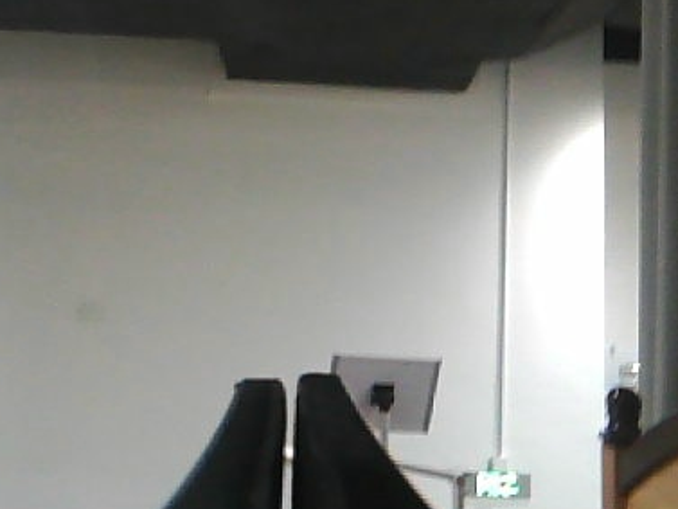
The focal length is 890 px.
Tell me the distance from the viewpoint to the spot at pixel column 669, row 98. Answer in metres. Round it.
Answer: 1.65 m
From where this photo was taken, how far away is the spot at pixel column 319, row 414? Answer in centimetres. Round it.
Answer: 10 cm
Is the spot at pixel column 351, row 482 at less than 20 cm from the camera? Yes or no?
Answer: yes
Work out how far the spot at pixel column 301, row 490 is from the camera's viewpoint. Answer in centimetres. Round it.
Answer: 10 cm
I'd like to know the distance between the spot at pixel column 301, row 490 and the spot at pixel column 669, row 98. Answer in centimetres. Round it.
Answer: 170 cm
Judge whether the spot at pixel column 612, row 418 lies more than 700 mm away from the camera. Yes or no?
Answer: yes
